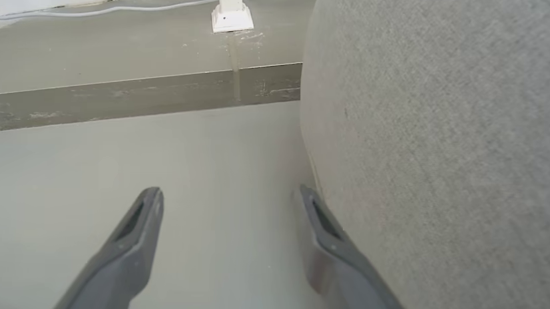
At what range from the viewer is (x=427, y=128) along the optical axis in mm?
157

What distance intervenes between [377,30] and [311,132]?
13.8 centimetres

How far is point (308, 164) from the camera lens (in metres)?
0.481

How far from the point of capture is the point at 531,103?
0.122 metres

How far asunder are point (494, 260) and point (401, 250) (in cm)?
5.3

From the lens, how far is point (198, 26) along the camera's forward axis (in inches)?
23.56

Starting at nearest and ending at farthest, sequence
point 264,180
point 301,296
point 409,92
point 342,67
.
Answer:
1. point 409,92
2. point 342,67
3. point 301,296
4. point 264,180

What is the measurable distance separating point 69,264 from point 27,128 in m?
0.294

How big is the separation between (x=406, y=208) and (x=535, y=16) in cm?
8.9

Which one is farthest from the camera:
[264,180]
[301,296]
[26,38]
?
[26,38]

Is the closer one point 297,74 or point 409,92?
point 409,92

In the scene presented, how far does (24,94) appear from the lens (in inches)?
18.32

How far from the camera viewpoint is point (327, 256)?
3.29 inches

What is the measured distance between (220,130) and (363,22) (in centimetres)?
33.9

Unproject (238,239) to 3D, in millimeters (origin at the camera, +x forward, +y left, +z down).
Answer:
(398, 45, 105)

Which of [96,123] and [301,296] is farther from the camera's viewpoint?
[96,123]

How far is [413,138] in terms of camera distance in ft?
0.539

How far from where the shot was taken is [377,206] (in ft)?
0.645

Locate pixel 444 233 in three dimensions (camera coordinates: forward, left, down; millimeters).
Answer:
(145, -68, 32)

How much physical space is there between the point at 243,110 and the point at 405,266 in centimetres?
41.9

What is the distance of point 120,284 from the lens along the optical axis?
6.9 centimetres

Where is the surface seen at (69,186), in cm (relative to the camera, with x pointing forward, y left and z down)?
(43.3, 29.9, 4.7)
